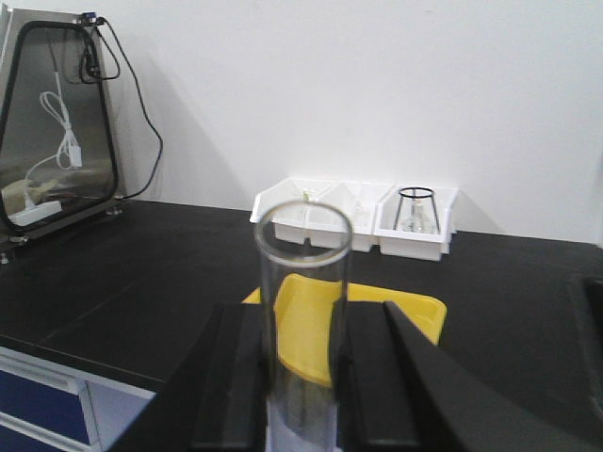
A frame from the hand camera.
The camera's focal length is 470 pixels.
Prompt: Say the depth of the test tube at (303,254). Tell me briefly.
Response: Somewhere near 93 mm.

Prompt: How far back from the lens is the spot at (304,88)? Tell me briefly.
Response: Roughly 1240 mm.

Prompt: Distance, the test tube at (303,254) to the spot at (297,42)? Tell me briefly.
Response: Estimated: 1203 mm.

Prompt: How far do you reckon the spot at (304,88) is from the spot at (455,164)? Answer in a sentence.
Response: It's about 436 mm.

Prompt: As seen in the photo, which lies farther from the camera: the spot at (455,164) or the spot at (106,335)? Answer in a sentence.
Response: I'd go with the spot at (455,164).

Prompt: What's the as-the-crow-flies distance from the spot at (106,335) to the spot at (481,379)? Answer in a sentence.
Response: That's roughly 597 mm.

Prompt: What is the distance between the spot at (21,158) and the spot at (248,56), measured point to point? Tell me briefly.
Response: ~645 mm

Prompt: Which is at a greater distance from the camera, the spot at (248,56) or the spot at (481,379)? Answer in a sentence.
Response: The spot at (248,56) sits farther back.

